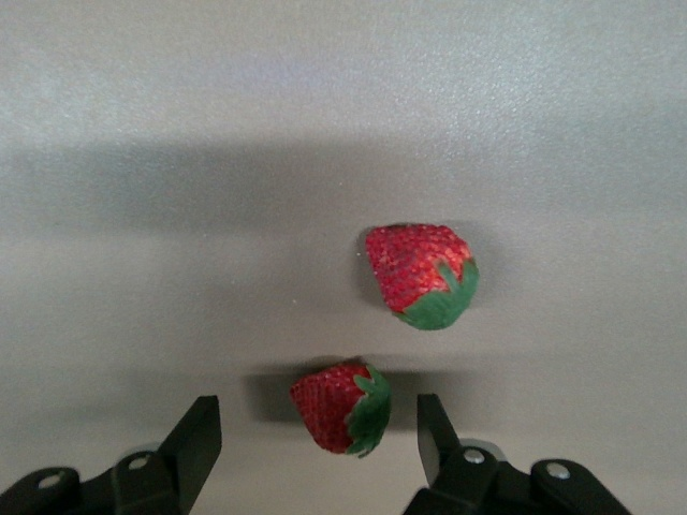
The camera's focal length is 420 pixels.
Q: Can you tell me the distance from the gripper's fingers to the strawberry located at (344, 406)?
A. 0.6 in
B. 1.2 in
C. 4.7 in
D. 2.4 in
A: B
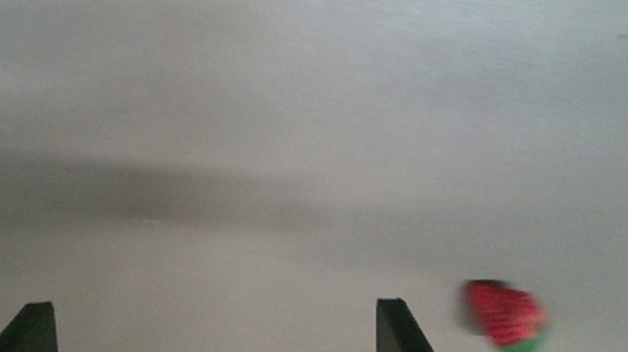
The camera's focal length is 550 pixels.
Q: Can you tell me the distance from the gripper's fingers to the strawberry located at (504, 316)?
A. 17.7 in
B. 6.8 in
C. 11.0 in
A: B
